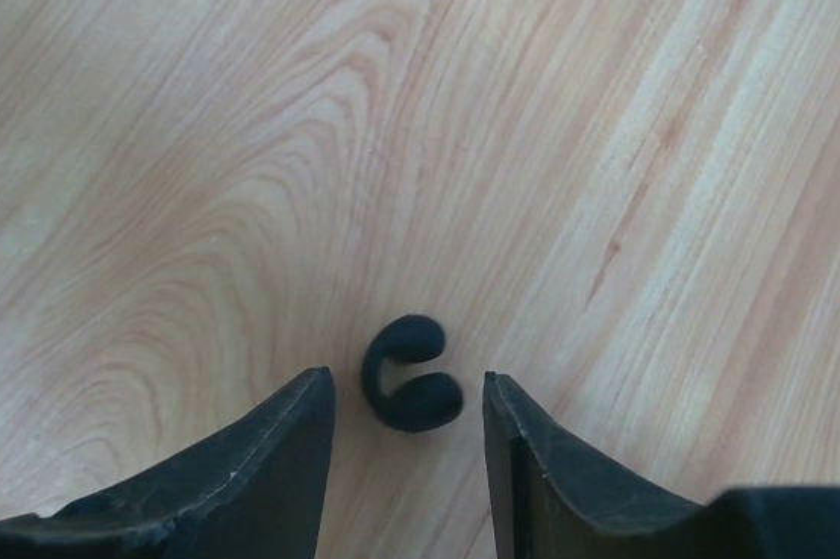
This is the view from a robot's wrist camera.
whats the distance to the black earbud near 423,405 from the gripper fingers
1.0 centimeters.
